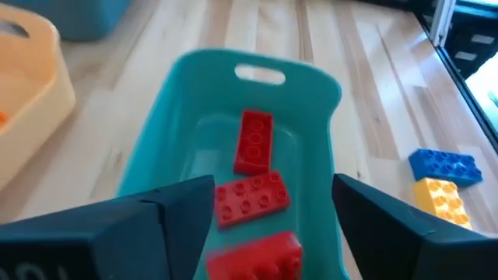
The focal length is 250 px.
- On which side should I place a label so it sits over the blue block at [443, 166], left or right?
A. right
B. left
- A. right
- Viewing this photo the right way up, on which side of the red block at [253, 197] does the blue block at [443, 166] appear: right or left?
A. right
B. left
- A. right
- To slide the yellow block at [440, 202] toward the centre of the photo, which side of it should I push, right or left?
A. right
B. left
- A. right
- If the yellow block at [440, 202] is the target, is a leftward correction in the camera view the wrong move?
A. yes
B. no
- A. yes
